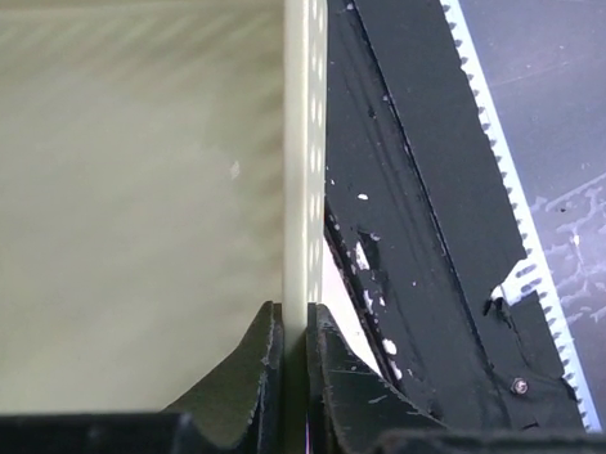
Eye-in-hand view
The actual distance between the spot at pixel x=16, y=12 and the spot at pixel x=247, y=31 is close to 0.097 metres.
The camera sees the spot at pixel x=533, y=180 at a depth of 0.366 metres.
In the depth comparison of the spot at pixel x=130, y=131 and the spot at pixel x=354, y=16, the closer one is the spot at pixel x=130, y=131.
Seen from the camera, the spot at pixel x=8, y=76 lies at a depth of 0.230 metres.
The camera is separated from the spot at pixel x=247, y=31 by 0.214 metres.
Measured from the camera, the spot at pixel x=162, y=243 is 0.225 metres away.
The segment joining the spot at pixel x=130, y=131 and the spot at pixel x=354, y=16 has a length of 0.164 metres.
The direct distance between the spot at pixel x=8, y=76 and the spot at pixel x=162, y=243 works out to 0.095 metres.
